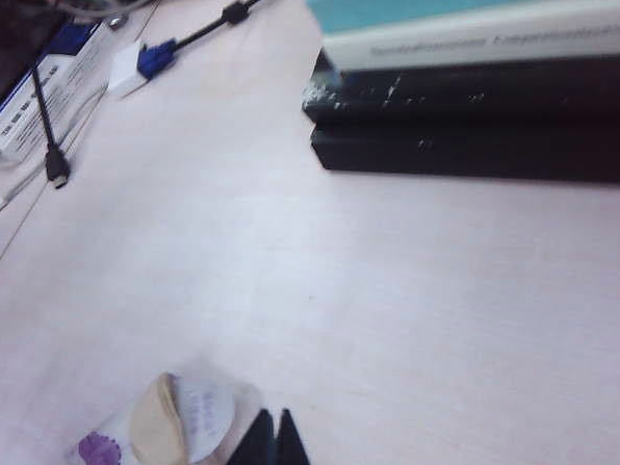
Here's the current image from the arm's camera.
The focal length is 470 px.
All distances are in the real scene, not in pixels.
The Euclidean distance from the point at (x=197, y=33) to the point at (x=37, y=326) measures 29.7 centimetres.
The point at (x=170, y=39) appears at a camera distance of 50.7 centimetres.
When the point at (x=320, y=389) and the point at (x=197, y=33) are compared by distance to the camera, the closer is the point at (x=320, y=389).
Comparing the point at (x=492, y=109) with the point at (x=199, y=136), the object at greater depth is the point at (x=199, y=136).
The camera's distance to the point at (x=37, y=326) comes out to 37.3 centimetres.
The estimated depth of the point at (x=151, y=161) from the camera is 41.0 centimetres.
